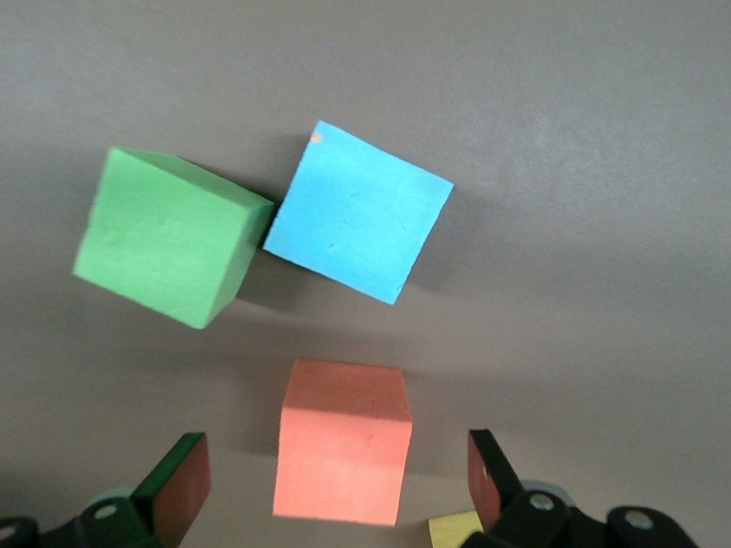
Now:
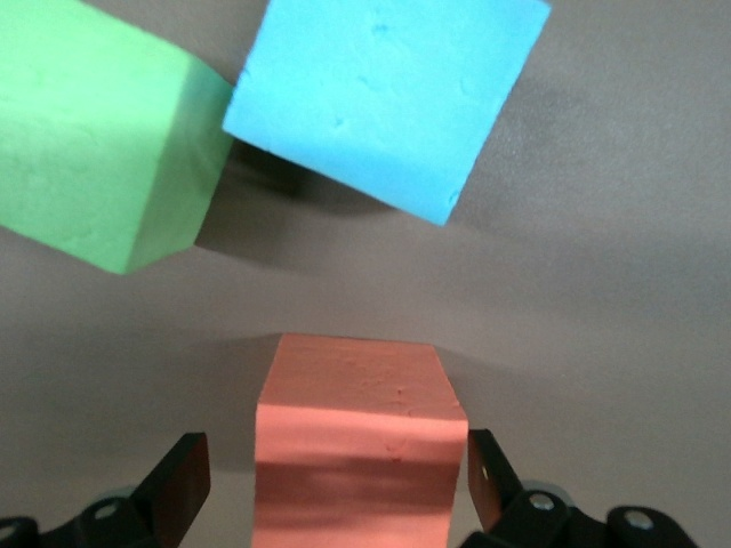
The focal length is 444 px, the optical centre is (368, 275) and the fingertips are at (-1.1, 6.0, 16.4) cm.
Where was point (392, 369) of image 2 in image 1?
[369, 386]
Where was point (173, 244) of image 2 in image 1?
[225, 302]
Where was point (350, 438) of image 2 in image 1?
[340, 431]
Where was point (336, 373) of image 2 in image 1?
[332, 388]
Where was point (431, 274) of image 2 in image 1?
[397, 320]
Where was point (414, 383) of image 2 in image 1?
[382, 396]
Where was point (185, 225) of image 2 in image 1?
[233, 289]
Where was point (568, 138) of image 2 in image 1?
[492, 229]
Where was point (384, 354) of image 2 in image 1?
[365, 375]
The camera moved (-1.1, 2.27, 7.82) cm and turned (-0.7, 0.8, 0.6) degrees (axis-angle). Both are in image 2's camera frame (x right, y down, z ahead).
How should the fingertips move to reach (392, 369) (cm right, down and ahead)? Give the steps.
Same point in image 1: (369, 386)
Lens distortion: small
Without the rotation = (369, 386) rotated by (0.7, -0.8, -0.6) degrees = (364, 380)
Disparity in x = 364 - 392 = -28 px
Pixels from centre = 364 - 368 = -4 px
Depth = (focal length * move right - pixels from centre * move ahead) / disparity = (444 * (-1.1) - (-4) * 7.82) / (-28) = (-488.4 - (-31.28)) / (-28) = -457.12 / (-28) = 16.3 cm
Right of the camera = (x - centre x) * depth / focal length = (392 - 368) * 16.3 / 444 = 0.9 cm
Down from the camera = (y - centre y) * depth / focal length = (369 - 275) * 16.3 / 444 = 3.5 cm
From the fingertips = (right, down, depth) - fingertips = (0.9, 3.5, 16.3) - (-1.1, 6.0, 16.4) = (2.0, -2.5, -0.1) cm
Would closing now pinch that exact spot? no
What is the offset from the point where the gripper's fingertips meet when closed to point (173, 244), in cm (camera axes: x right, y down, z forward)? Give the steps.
Same point in image 1: (225, 302)
Lens distortion: small
Without the rotation = (225, 302) rotated by (0.7, -0.8, -0.6) degrees = (218, 298)
Disparity in y = 298 - 244 = 54 px
Pixels from centre = 298 - 275 = 23 px
Depth = (focal length * move down - pixels from centre * move ahead) / disparity = (444 * 2.27 - 23 * 7.82) / 54 = (1007.88 - 179.86) / 54 = 828.02 / 54 = 15.3 cm
Right of the camera = (x - centre x) * depth / focal length = (173 - 368) * 15.3 / 444 = -6.7 cm
Down from the camera = (y - centre y) * depth / focal length = (244 - 275) * 15.3 / 444 = -1.1 cm
From the fingertips = (right, down, depth) - fingertips = (-6.7, -1.1, 15.3) - (-1.1, 6.0, 16.4) = (-5.6, -7.1, -1.1) cm
Would closing now pinch that exact spot? no
